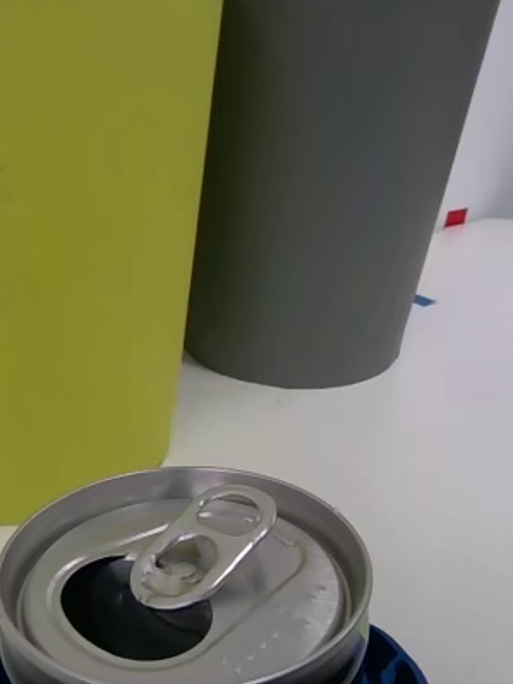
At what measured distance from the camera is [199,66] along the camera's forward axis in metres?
0.27

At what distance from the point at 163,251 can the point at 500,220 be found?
669mm

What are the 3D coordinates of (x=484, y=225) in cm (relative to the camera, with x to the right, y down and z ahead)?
(26.4, -13.4, 82.8)

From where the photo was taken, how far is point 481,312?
22.44 inches

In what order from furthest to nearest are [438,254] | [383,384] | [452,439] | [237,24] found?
[438,254] > [383,384] > [452,439] > [237,24]

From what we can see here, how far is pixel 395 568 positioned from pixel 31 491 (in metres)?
0.16

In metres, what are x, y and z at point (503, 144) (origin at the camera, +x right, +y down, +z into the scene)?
(0.277, -0.220, 0.812)

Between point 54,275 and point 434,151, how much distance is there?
0.786ft

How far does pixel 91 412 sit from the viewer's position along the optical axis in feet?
0.94

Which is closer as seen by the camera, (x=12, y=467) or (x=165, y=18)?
(x=165, y=18)

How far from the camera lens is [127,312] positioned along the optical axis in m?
0.28

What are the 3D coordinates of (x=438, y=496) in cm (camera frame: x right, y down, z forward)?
(9.0, 7.7, 33.8)

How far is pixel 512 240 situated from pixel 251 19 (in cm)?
51.3

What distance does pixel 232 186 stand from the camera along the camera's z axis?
38.5 centimetres

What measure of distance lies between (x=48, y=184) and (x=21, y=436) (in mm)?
108

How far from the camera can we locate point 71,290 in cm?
25.4

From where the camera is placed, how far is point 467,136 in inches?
29.92

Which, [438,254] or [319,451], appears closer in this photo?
[319,451]

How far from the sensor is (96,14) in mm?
212

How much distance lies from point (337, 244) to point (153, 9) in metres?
0.19

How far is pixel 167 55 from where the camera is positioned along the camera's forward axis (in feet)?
0.79

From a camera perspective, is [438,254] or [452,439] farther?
[438,254]

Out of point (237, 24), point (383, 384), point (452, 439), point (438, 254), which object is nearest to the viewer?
point (237, 24)
